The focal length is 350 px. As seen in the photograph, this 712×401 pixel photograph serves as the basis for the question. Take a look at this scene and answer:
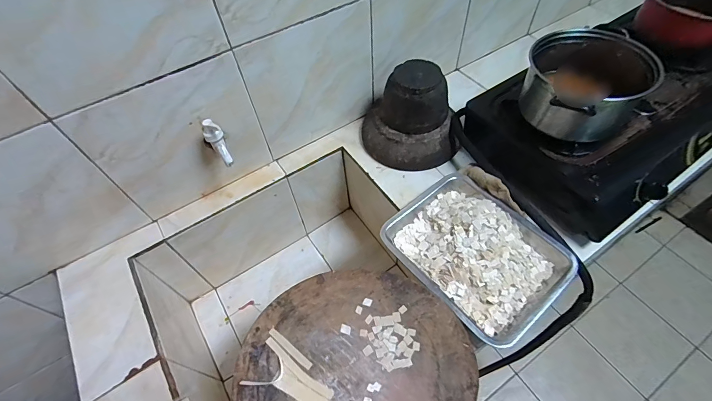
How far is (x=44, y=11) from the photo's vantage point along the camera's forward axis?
447 millimetres

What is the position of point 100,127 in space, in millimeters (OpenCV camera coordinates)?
(-423, -121, 576)

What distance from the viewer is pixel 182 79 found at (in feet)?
1.967

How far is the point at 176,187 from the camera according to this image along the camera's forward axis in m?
0.745

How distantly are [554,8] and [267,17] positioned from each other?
910 millimetres

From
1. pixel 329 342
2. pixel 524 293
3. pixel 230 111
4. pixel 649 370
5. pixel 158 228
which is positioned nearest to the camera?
pixel 329 342

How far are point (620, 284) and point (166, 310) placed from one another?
1.564 meters

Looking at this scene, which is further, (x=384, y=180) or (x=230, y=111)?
(x=384, y=180)

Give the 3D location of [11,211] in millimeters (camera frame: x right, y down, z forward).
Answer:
(-584, 19, 591)

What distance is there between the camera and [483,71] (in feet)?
3.295

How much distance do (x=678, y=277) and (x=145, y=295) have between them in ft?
5.901

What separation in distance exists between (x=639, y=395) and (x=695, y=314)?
38.8 cm

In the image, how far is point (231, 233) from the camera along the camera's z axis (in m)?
0.861

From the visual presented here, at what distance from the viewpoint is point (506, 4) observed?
0.941 m

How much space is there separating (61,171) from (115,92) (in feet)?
0.564

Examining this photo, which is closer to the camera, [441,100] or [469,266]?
[469,266]

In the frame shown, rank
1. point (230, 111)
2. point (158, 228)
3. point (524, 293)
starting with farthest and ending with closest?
1. point (158, 228)
2. point (230, 111)
3. point (524, 293)

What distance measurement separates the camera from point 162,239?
2.472ft

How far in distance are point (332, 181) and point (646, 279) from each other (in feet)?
4.336

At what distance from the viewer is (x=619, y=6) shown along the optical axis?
114.9 centimetres

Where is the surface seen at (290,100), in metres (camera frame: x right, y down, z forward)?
(-0.144, -0.220, 0.765)

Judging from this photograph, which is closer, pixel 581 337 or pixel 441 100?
pixel 441 100

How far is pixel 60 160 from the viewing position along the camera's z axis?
0.577 meters
